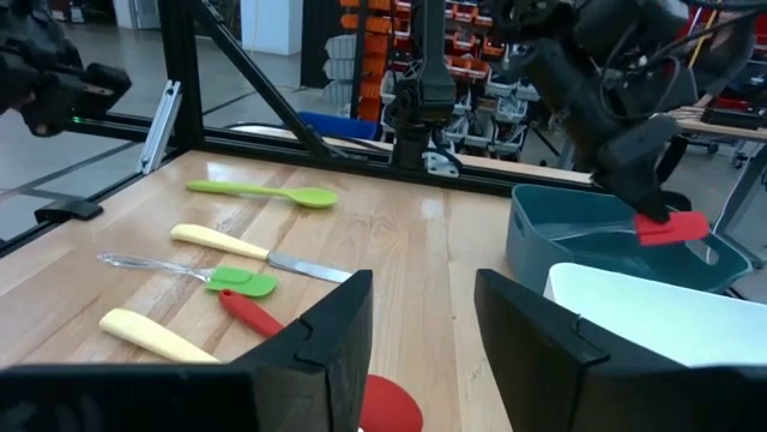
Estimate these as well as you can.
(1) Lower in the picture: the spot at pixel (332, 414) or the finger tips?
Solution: The spot at pixel (332, 414) is lower in the picture.
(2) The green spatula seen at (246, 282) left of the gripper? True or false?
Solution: True
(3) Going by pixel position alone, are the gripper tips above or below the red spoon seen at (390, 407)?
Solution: The gripper tips appear above the red spoon seen at (390, 407) in the frame.
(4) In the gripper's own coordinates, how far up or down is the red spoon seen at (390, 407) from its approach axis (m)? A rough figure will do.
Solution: The up/down offset of the red spoon seen at (390, 407) from the tool axis, in the gripper's frame, is 0.16 m down.
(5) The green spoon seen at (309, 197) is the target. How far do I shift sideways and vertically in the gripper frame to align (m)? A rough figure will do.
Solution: To line the gripper up with the green spoon seen at (309, 197) in its own frame, it should move 0.11 m to the left and 0.10 m down.
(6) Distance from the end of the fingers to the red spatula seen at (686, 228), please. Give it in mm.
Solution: About 385 mm.
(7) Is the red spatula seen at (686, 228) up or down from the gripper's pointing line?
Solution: In gripper coordinates, pointing straight at the red spatula seen at (686, 228) requires the gripper to move down.
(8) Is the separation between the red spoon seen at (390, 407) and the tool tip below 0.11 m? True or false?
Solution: False
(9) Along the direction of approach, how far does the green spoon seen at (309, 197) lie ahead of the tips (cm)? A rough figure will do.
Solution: That'd be 39 cm.
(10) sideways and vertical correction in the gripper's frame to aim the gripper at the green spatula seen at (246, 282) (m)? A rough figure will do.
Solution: Move 0.14 m to the left and 0.13 m down.
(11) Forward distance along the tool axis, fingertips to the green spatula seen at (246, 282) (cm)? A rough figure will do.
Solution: About 22 cm along the axis.
